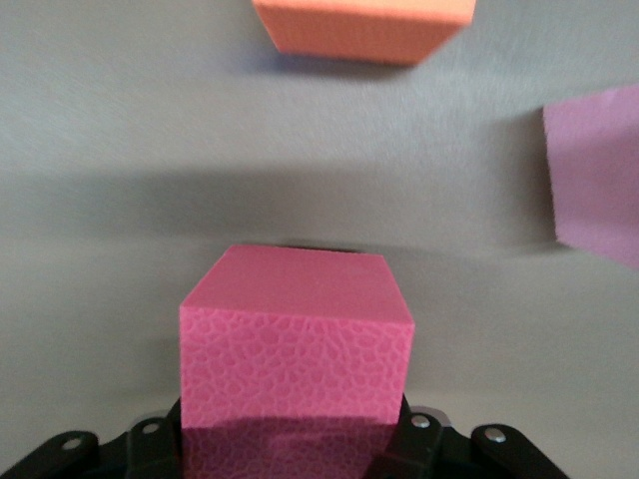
<question>The surface at column 368, row 432 — depth? A rough figure will do.</question>
<answer>Somewhere near 103 mm.</answer>
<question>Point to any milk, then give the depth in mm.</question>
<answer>The camera can't see the milk from here.</answer>
<question>Could you check if the surface at column 89, row 129 is closer to the camera than 80 mm? Write 1 for yes and 0 for no.</question>
<answer>0</answer>
